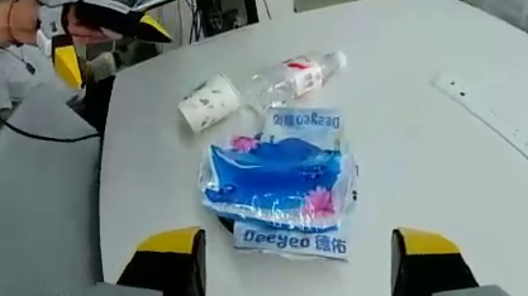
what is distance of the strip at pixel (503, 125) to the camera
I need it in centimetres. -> 33.5 centimetres
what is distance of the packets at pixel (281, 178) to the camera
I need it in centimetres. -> 24.8 centimetres
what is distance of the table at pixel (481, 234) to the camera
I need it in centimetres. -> 21.8 centimetres
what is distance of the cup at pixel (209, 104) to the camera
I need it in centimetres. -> 36.1 centimetres
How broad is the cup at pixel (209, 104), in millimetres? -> 59 millimetres
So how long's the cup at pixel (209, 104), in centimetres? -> 8.5 centimetres
